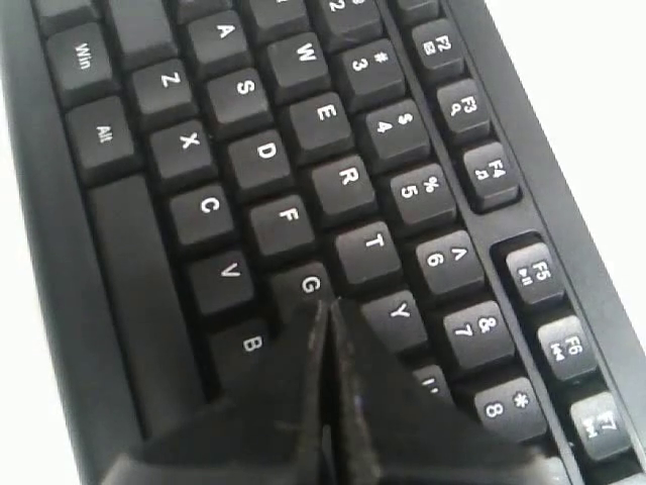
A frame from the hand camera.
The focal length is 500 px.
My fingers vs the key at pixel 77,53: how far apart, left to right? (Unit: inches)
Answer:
3 inches to the left
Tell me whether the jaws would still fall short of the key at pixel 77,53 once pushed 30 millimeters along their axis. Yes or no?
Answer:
yes
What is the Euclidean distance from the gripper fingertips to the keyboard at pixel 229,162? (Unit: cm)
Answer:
6 centimeters
